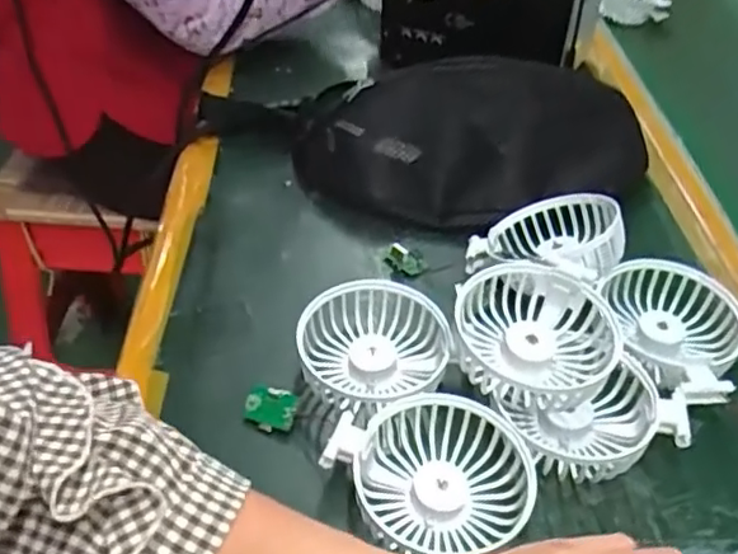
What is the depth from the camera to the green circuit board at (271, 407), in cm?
41.4
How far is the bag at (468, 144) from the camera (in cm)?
56.5
